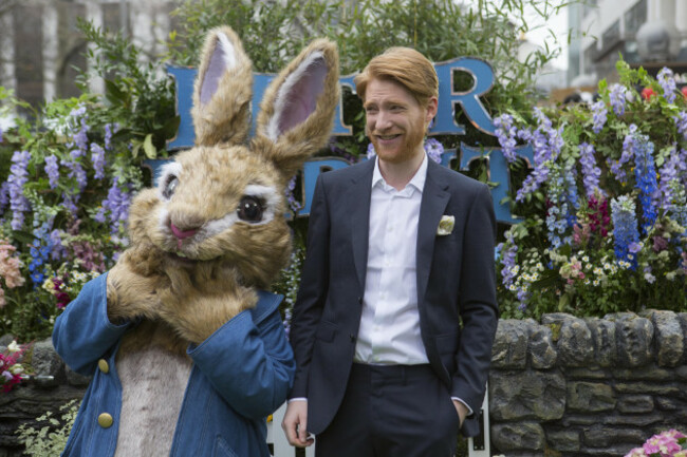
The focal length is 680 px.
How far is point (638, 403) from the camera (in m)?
3.654
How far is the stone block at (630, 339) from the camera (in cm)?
359.4
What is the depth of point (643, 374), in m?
3.646
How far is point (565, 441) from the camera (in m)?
3.672
